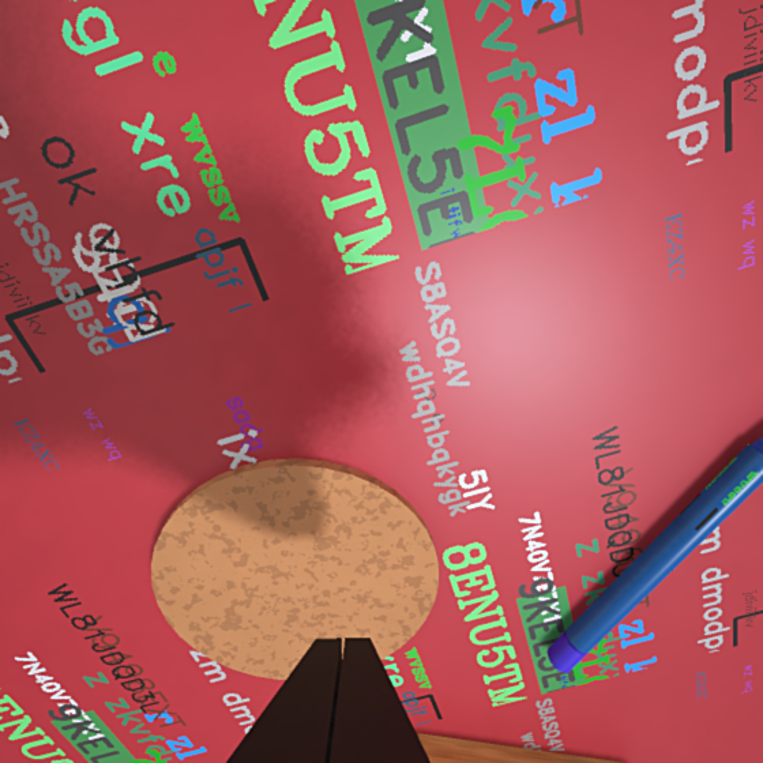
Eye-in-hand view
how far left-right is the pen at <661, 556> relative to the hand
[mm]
106 millimeters to the right

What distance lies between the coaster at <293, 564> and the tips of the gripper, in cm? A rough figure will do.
4 centimeters

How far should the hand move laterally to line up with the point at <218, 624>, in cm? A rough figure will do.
5 centimeters to the left

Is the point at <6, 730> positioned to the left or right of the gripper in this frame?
left

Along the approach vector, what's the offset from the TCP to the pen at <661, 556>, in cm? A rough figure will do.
4 centimeters

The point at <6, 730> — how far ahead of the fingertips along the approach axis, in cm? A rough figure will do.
6 centimeters

